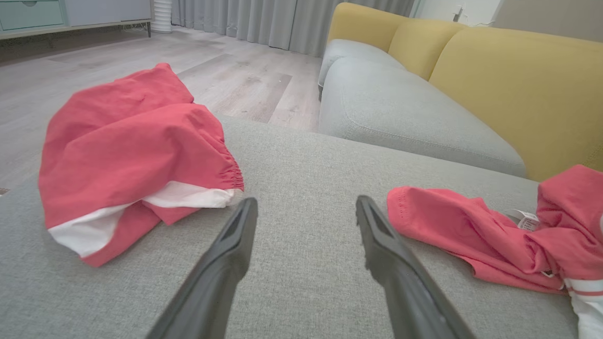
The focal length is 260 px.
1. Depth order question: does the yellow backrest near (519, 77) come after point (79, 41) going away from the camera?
no
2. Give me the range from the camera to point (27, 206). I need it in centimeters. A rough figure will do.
It's about 23 centimeters away.
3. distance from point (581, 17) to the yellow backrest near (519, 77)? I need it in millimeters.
That's roughly 531 millimeters.
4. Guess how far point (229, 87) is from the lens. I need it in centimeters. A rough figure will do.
It's roughly 176 centimeters from the lens.
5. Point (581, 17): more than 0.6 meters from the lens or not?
yes
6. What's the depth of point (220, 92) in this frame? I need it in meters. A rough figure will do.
Around 1.66 meters.
